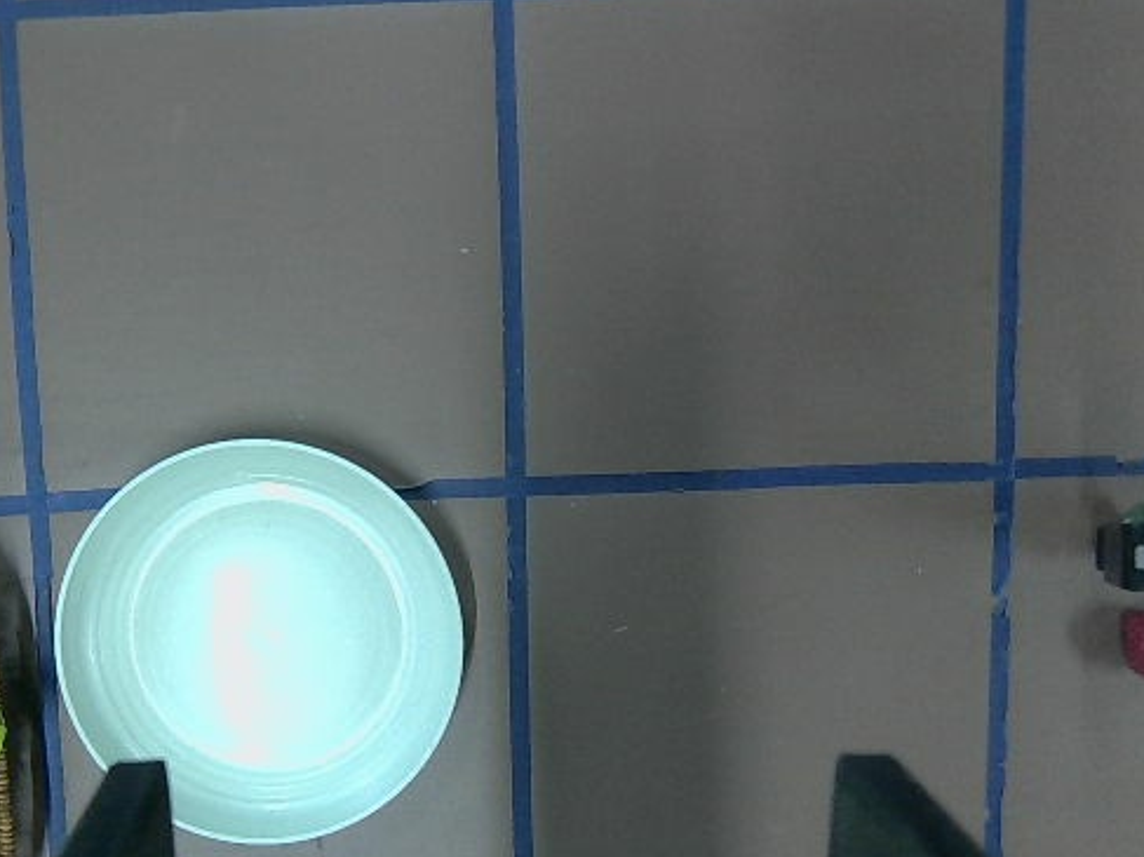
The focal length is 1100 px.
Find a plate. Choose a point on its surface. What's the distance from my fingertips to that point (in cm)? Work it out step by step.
Where the fingertips would meet: at (499, 781), depth ≈ 15.9 cm
Plate: at (264, 625), depth ≈ 54.6 cm
Ahead = object depth − fingertip depth = 54.6 − 15.9 = 38.7 cm
Right of the fingertips ≈ -8.9 cm
Down from the fingertips ≈ 1.7 cm
Total distance = √(ahead² + right² + down²) = √(38.7² + (-8.9)² + 1.7²) = 39.7 cm
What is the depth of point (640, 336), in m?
0.534
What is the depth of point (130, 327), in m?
0.537
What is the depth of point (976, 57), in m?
0.518
